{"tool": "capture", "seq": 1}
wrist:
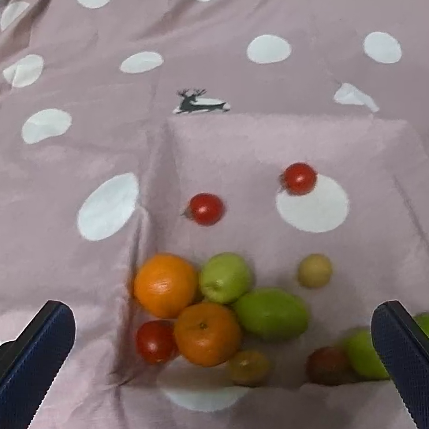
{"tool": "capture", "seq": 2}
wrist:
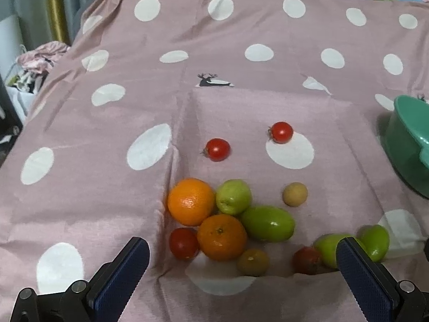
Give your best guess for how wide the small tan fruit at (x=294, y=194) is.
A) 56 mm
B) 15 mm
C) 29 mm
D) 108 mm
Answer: C)
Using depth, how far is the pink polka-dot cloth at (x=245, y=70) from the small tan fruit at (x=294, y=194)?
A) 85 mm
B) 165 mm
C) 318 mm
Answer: C)
